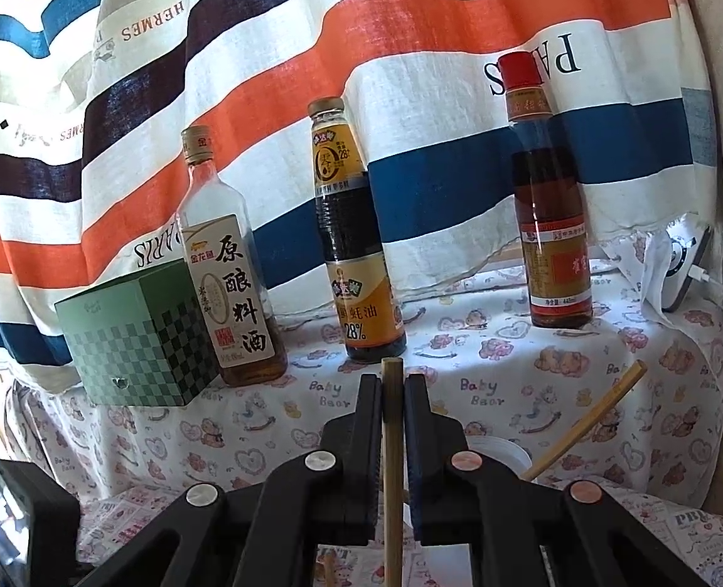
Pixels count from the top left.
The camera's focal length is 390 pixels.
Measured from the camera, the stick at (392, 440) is 11.3 cm away.
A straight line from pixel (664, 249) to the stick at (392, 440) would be 32.5 cm long.
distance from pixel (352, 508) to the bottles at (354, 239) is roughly 27.4 cm
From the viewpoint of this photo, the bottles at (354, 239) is 32.9 cm away.
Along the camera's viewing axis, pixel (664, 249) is 27.4 cm out.
